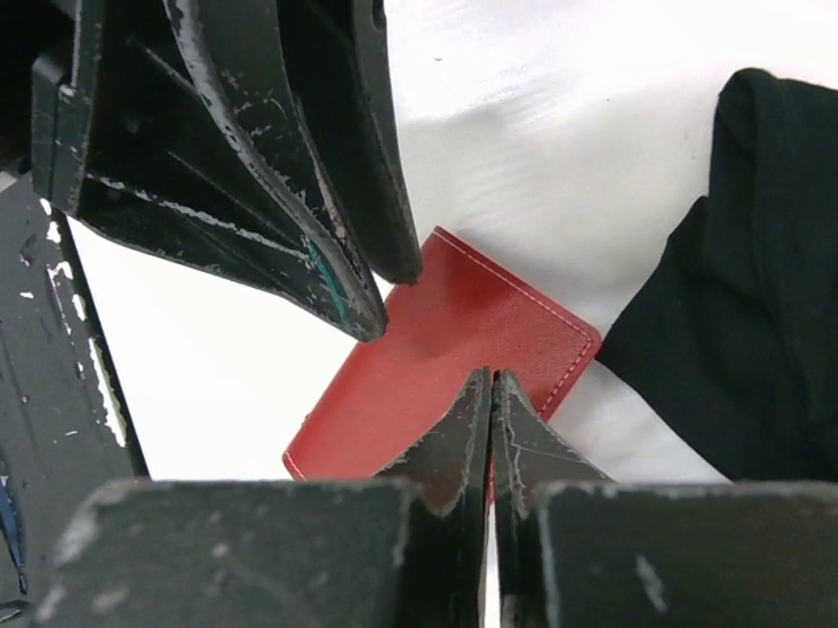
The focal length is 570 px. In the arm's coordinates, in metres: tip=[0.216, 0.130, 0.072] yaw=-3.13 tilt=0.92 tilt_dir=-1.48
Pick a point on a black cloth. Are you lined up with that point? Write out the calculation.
Black cloth: at (829, 339)
Spot straight below the gripper: (510, 364)
Gap right in the picture ≈ 0.104 m
Gap up in the picture ≈ 0.010 m
Picture right, in the arm's axes = (cos(yaw), sin(yaw)) = (cos(-3.13), sin(-3.13)) = (-1.000, -0.012)
Picture up, in the arm's axes = (-sin(yaw), cos(yaw)) = (0.012, -1.000)
Move = gap right × picture right + gap up × picture up = 0.104 × (-1.000, -0.012) + 0.010 × (0.012, -1.000) = (-0.104, -0.011) m
Goal = tip + move = (0.216, 0.130) + (-0.104, -0.011) = (0.112, 0.119) m
Length of the move = √((-0.104)² + (-0.011)²) = 0.105 m
Lined up (within 0.02 m)? 0.105 ≥ 0.02, so no
